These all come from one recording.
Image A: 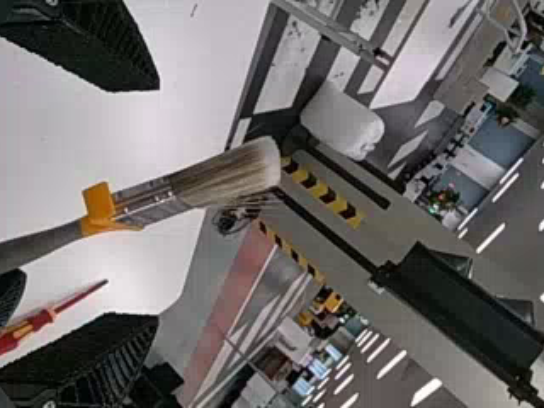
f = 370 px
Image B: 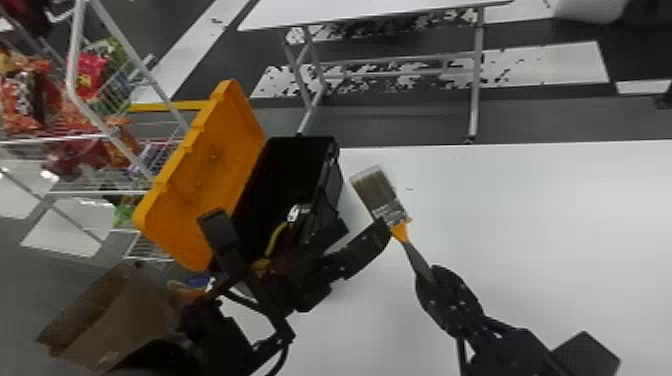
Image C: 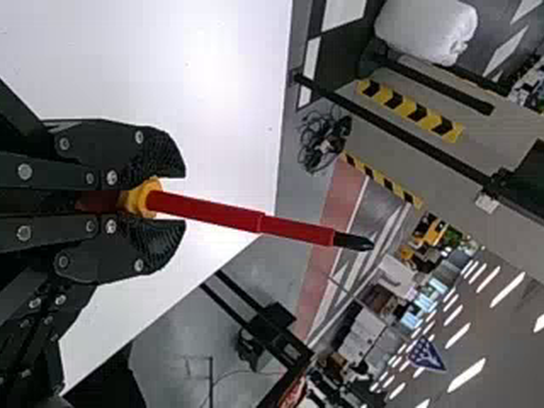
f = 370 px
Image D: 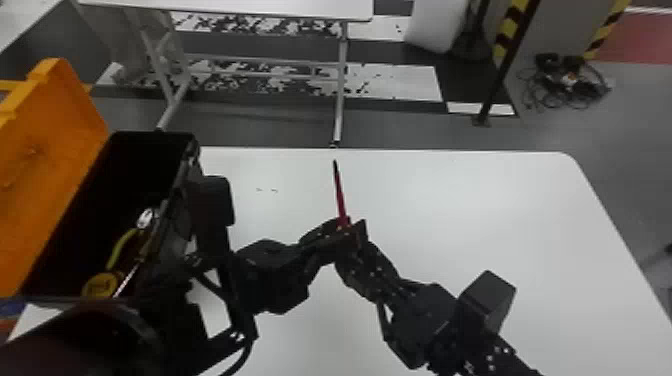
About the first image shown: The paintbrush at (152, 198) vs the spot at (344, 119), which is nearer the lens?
The paintbrush at (152, 198).
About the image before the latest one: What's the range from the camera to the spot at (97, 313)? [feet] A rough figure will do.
~2ft.
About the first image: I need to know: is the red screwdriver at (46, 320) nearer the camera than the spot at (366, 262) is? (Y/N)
Y.
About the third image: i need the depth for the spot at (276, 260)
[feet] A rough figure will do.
~12ft.
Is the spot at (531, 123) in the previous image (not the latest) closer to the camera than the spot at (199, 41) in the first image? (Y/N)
N.
